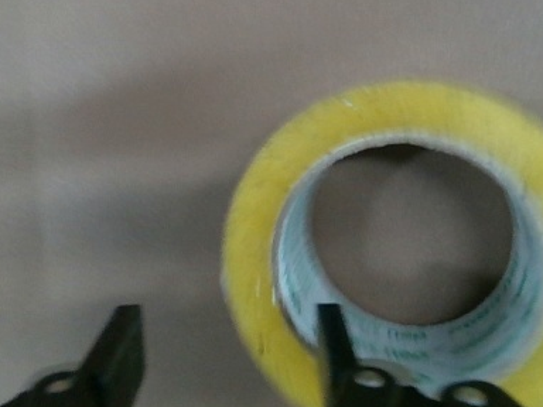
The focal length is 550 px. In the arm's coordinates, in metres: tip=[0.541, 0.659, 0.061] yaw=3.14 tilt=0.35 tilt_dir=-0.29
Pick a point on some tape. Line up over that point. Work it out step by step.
Tape: at (536, 338)
Going straight down, the gripper lands at: (239, 318)
Offset right in the image ≈ 0.087 m
Offset up in the image ≈ -0.003 m
Image right, in the arm's axes = (cos(yaw), sin(yaw)) = (cos(3.14), sin(3.14)) = (-1.000, 0.002)
Image up, in the arm's axes = (-sin(yaw), cos(yaw)) = (-0.002, -1.000)
Move = offset right * image right + offset up * image up = 0.087 * (-1.000, 0.002) + (-0.003) * (-0.002, -1.000) = (-0.087, 0.003) m
Target = tip + move = (0.541, 0.659) + (-0.087, 0.003) = (0.454, 0.662) m
Distance to move = sqrt((-0.087)^2 + 0.003^2) = 0.087 m
Lined up already (within 0.02 m)? 0.087 >= 0.02, so no
